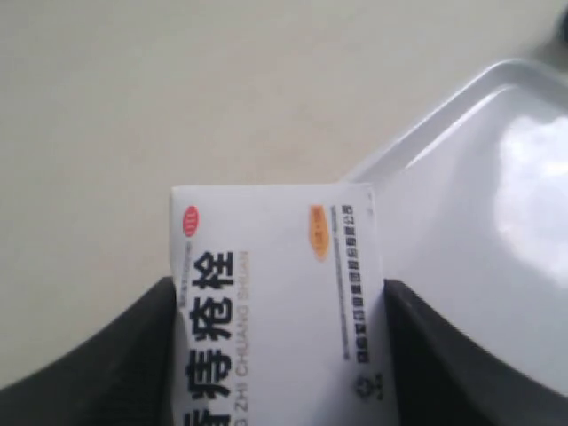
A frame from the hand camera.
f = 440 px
Input: If I'm looking through this camera, how far away is the spot at (526, 328)?
Output: 8.1in
Input: How much distance separates the camera from the box located at (276, 303)?
Output: 3.9in
